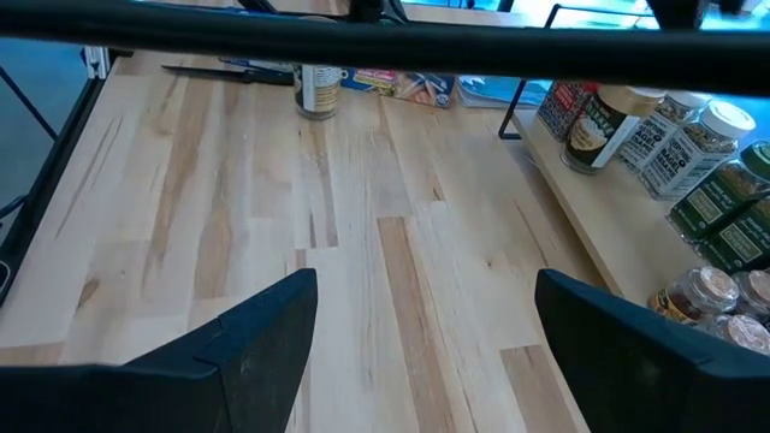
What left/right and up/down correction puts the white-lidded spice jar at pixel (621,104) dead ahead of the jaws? right: 22.3 cm and up: 2.7 cm
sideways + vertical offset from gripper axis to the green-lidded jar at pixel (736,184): right: 31.4 cm and down: 4.1 cm
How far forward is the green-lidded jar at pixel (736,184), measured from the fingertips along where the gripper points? around 25.7 cm
